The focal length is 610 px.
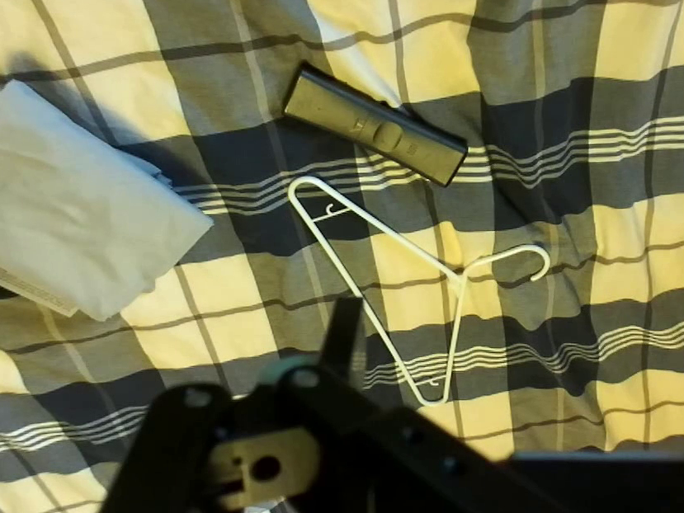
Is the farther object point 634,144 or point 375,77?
point 634,144

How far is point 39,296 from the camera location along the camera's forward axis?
2.221 feet

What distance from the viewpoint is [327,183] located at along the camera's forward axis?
25.60 inches

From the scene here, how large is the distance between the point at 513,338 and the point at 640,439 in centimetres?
35.8

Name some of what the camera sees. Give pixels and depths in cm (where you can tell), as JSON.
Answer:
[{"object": "cloth", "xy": [68, 206], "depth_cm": 59.1}, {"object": "hanger", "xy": [460, 279]}]

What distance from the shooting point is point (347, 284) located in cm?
73.5

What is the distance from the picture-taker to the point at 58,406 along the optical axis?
0.830 m

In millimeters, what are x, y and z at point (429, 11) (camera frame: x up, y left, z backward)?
(223, -80, -545)

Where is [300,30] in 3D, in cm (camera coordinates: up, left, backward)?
(20.1, 3.5, -54.5)

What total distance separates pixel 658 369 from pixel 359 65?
641 millimetres

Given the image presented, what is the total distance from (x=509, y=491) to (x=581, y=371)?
2.819 feet

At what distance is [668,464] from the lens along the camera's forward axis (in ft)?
0.296

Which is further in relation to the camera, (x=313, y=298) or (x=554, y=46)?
(x=313, y=298)

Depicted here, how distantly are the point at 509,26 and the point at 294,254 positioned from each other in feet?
1.106

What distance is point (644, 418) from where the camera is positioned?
36.57 inches

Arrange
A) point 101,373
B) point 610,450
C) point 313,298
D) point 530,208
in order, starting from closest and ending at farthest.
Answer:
point 530,208
point 313,298
point 101,373
point 610,450

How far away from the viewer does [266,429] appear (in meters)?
0.114

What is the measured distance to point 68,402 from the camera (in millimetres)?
827
